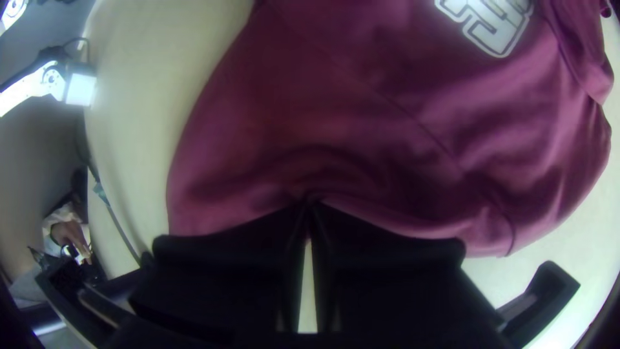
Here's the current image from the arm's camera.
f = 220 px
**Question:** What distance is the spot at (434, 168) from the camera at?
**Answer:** About 10.0 cm.

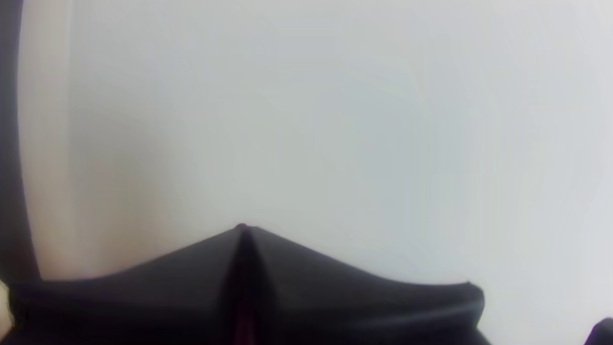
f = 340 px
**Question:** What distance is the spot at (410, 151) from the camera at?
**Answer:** About 43.2 cm.

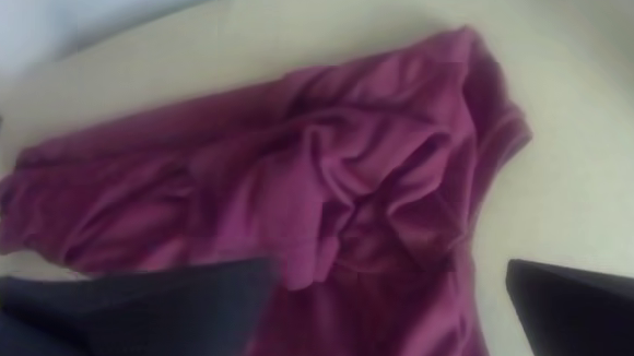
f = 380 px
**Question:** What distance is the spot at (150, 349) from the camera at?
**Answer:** About 6.0 cm.

